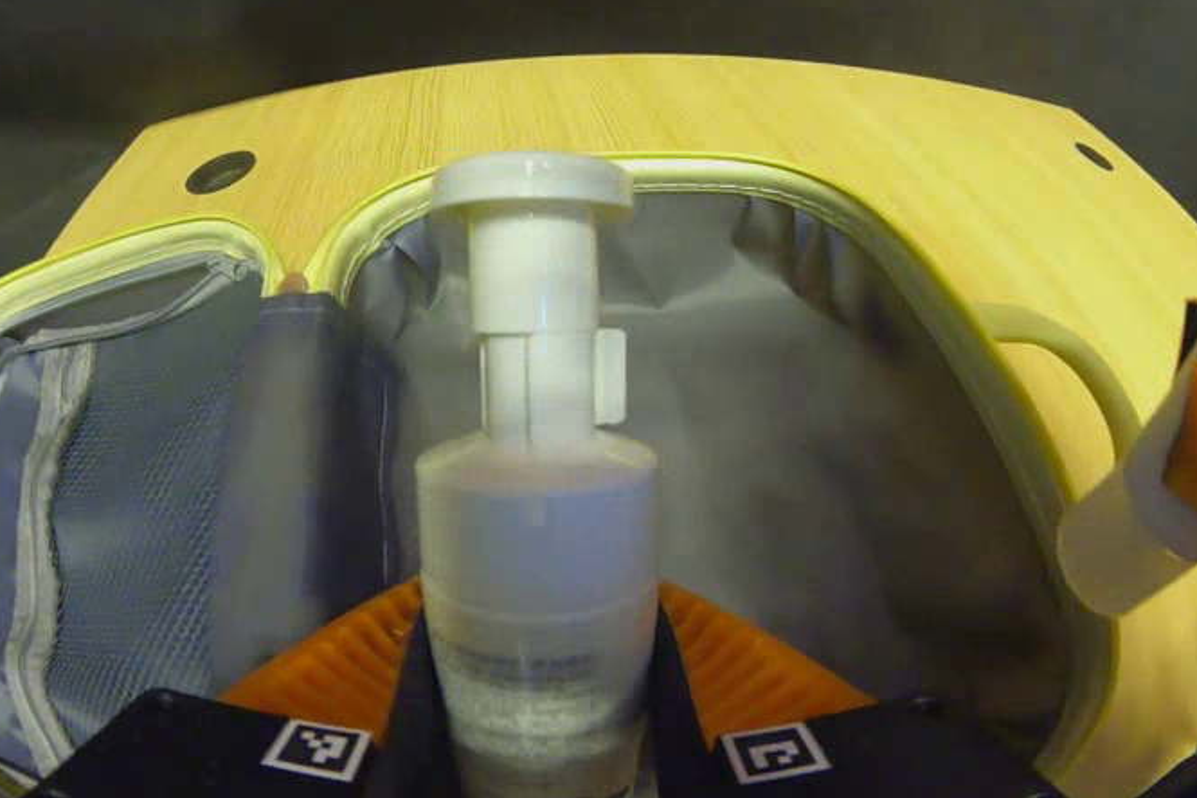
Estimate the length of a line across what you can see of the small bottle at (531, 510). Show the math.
Actual size ≈ 4.0 cm
Endpoints: (420, 510), (654, 510)
Size in the image = 654 - 420 = 234 px
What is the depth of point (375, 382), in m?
0.21
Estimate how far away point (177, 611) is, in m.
0.14
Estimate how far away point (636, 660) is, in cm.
9.4
